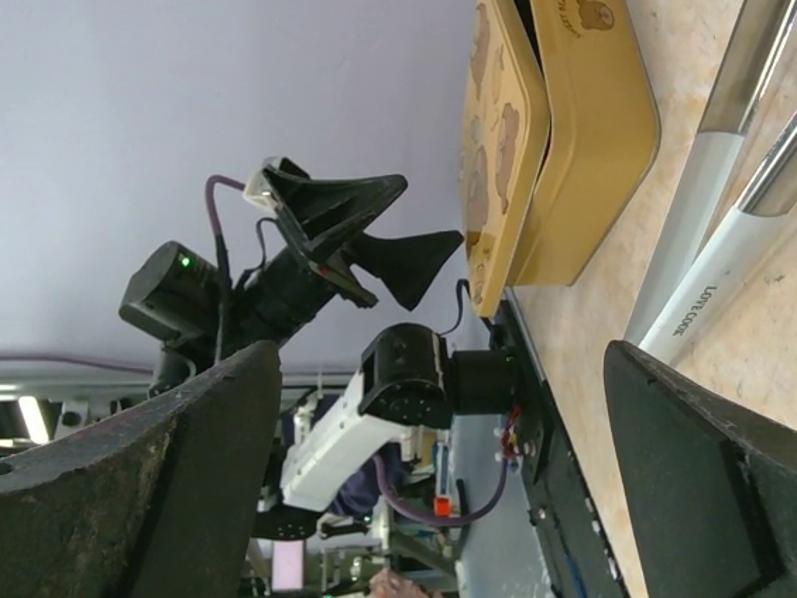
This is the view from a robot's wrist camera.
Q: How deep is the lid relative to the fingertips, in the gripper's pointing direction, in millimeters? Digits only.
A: 227
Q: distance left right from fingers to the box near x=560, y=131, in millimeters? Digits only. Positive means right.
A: +56
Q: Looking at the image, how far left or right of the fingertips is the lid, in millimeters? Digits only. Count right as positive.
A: +33
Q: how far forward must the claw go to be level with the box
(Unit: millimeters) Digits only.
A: 173
